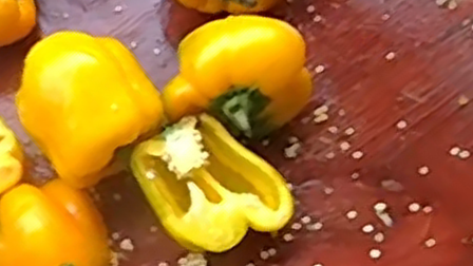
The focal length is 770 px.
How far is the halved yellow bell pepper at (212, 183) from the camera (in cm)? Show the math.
Endpoints: (174, 123), (240, 243)
Real span ~ 7.9 cm
Span in the image = sqrt((240 - 174)**2 + (243 - 123)**2) = 137 px
Distance = focal length * real span / span in the image = 770 * 7.9 / 137 = 44.4 cm
